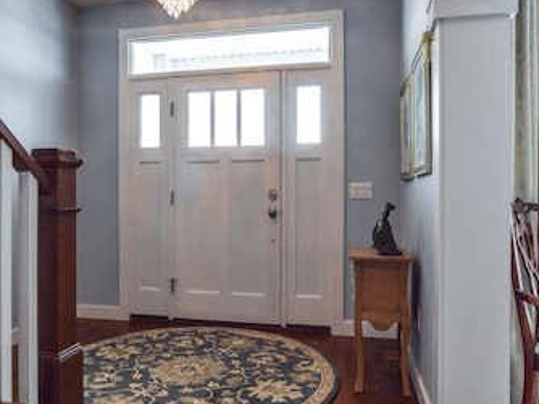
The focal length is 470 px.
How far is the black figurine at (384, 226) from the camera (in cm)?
256.3
